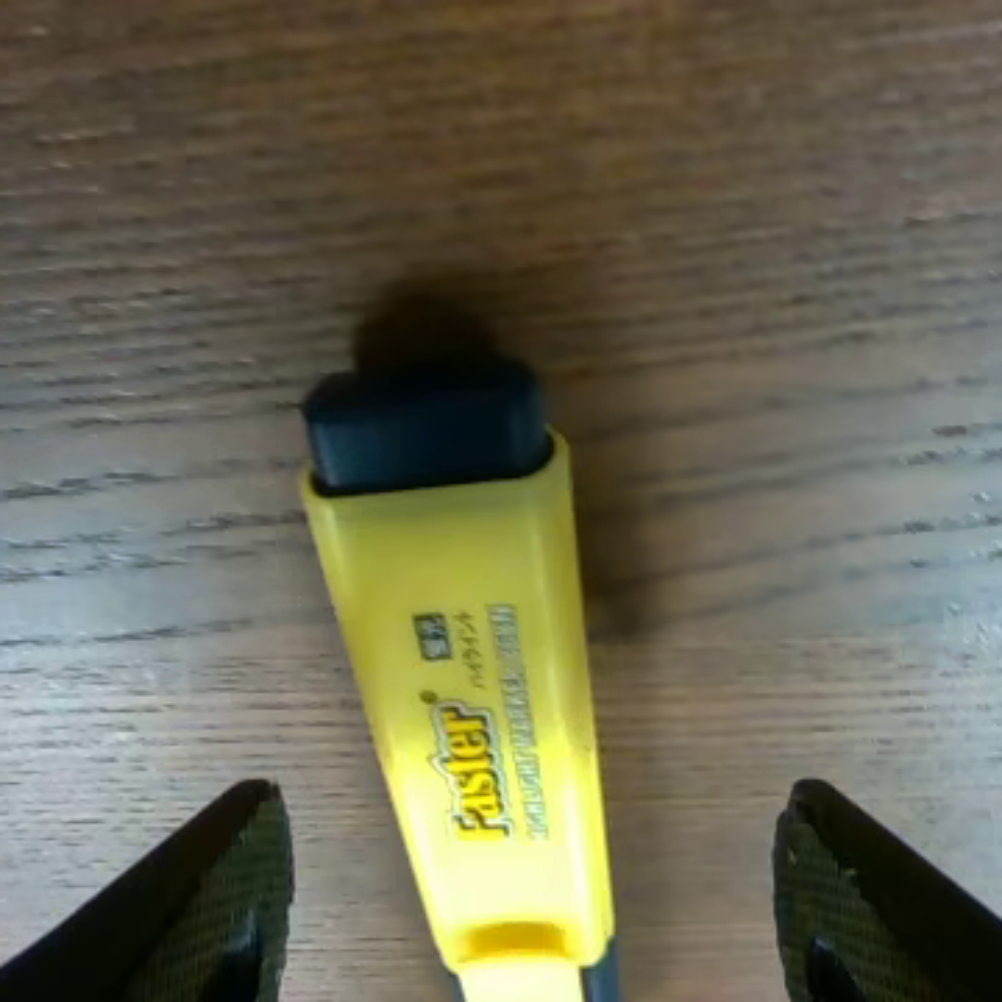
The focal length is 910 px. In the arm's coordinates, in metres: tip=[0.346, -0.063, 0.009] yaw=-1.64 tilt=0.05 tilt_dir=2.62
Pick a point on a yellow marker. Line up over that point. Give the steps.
Yellow marker: at (435, 491)
Spot straight below the gripper: (534, 808)
Gap right in the picture ≈ -0.009 m
Gap up in the picture ≈ 0.037 m
Picture right, in the arm's axes = (cos(yaw), sin(yaw)) = (cos(-1.64), sin(-1.64)) = (-0.069, -0.998)
Picture up, in the arm's axes = (-sin(yaw), cos(yaw)) = (0.998, -0.069)
Move = gap right * picture right + gap up * picture up = -0.009 * (-0.069, -0.998) + 0.037 * (0.998, -0.069) = (0.038, 0.006) m
Goal = tip + move = (0.346, -0.063) + (0.038, 0.006) = (0.384, -0.057) m
Length of the move = sqrt(0.038^2 + 0.006^2) = 0.038 m
Lined up to begin with (within 0.02 m)? 0.038 >= 0.02, so no
